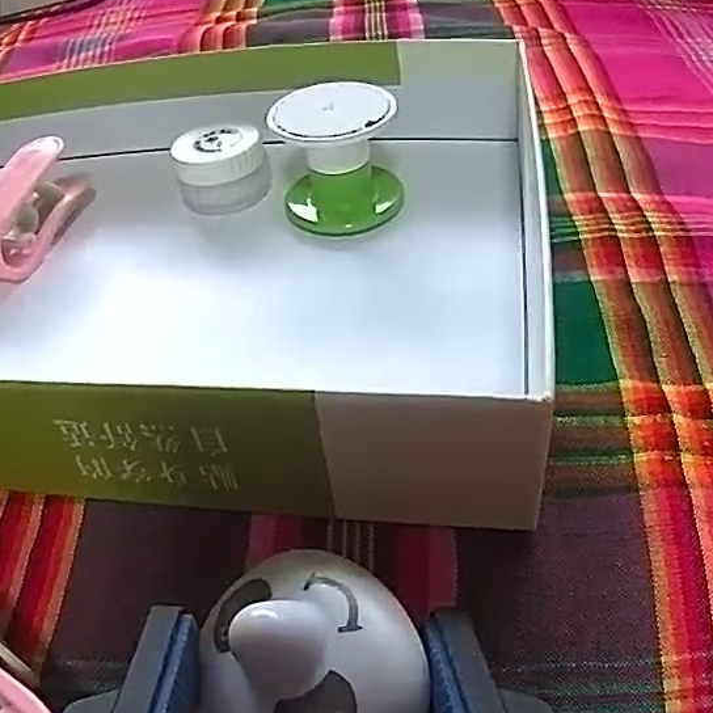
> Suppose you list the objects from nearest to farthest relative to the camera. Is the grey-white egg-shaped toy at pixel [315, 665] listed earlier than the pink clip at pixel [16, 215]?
Yes.
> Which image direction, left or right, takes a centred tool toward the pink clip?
Left.
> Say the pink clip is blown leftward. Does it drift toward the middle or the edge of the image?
The edge.
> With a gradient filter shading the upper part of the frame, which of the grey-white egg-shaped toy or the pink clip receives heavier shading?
The pink clip.
